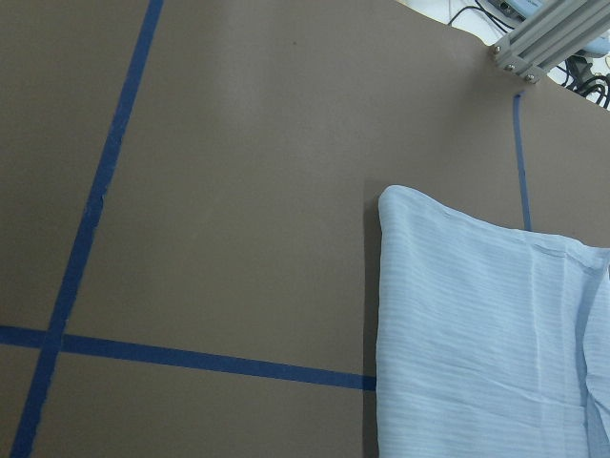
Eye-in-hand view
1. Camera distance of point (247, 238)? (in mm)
322 millimetres
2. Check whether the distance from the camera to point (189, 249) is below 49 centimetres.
yes
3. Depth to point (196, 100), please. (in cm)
34 centimetres
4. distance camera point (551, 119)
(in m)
0.54 metres
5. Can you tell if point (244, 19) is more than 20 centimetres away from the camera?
yes
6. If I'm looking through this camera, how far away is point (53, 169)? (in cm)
28 centimetres
